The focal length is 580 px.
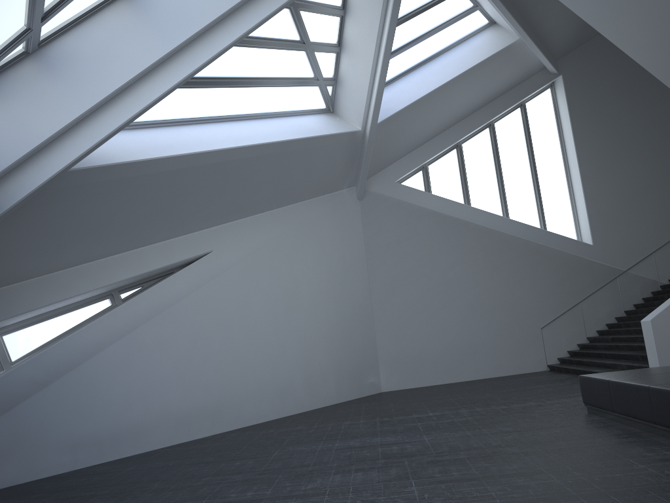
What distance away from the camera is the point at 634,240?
62.4 feet

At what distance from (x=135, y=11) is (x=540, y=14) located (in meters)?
12.9

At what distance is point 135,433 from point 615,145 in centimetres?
1740

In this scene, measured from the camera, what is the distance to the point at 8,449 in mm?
8114

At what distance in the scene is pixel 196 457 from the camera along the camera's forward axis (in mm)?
8750

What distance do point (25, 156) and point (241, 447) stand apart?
17.5ft

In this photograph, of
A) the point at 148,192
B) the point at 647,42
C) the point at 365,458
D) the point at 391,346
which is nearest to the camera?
the point at 365,458

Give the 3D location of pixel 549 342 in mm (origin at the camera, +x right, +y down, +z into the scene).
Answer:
(6562, 2786, 17713)

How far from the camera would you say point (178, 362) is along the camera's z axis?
35.3 ft

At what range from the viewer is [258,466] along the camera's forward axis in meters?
7.52

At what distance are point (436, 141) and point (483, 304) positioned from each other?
17.1ft

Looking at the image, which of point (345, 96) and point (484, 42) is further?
point (484, 42)

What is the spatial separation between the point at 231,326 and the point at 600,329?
1214cm

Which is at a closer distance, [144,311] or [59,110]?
[59,110]

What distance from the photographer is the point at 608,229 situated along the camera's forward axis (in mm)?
18882

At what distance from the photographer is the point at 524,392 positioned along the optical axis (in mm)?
12461

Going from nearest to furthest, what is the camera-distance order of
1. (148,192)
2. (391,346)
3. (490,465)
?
(490,465), (148,192), (391,346)

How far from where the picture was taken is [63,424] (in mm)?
8803

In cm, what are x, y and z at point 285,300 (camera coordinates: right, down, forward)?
(-116, 116, 1360)

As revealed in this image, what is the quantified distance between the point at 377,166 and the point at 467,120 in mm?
3625

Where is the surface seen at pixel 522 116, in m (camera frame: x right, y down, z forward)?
(6.34, -4.55, 19.62)

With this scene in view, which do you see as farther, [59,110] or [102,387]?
[102,387]

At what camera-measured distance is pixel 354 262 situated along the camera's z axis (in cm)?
1639
